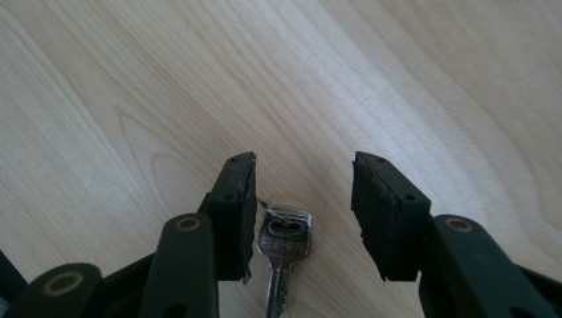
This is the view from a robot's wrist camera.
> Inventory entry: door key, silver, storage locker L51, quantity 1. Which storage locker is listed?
Locker L51
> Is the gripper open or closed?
The gripper is open.
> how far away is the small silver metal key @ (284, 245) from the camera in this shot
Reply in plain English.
The camera is 131 mm from the small silver metal key @ (284, 245).
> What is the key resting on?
The key is on a light wood-grain surface.
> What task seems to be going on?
Picking up a key
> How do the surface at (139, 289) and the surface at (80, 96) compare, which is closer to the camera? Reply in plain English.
It's the surface at (139, 289).
